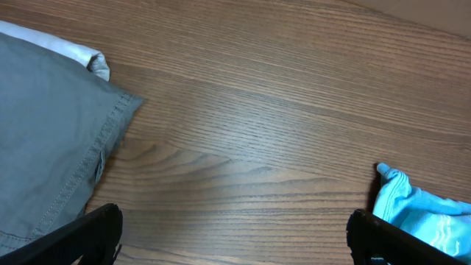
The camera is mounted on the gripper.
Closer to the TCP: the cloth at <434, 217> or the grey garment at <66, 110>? The grey garment
